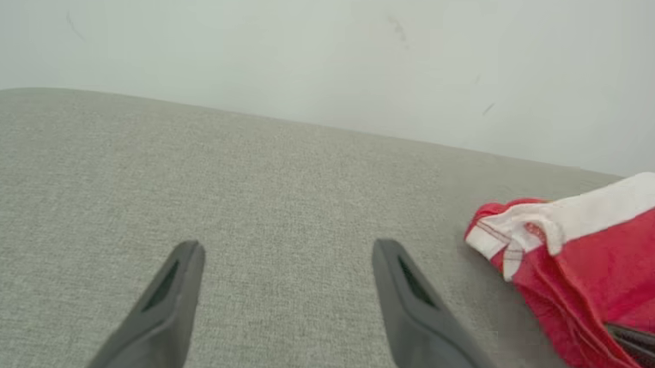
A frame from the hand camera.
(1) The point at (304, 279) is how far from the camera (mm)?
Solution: approx. 225 mm
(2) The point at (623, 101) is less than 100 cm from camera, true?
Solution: yes
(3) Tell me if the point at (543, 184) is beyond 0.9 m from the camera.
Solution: no
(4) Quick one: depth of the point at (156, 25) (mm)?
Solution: approx. 520 mm
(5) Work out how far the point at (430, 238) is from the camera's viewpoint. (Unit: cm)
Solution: approx. 27.6 cm
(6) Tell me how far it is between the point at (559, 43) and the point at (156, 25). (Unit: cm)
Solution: approx. 51.8 cm
